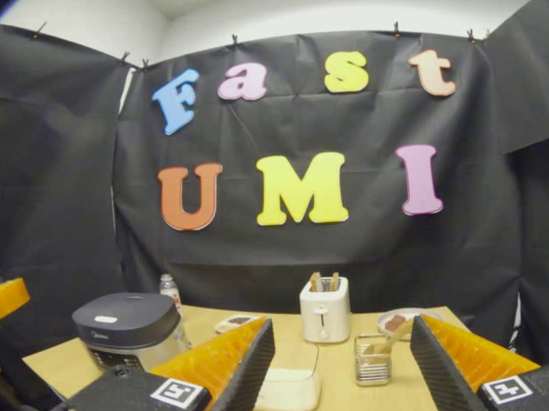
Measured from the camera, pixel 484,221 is 35 inches away.
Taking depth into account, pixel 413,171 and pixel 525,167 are 19 inches apart.
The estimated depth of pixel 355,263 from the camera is 39 inches.
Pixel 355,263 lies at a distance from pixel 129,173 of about 43 inches.
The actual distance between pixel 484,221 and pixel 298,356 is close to 36 inches.
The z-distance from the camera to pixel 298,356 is 23 inches.
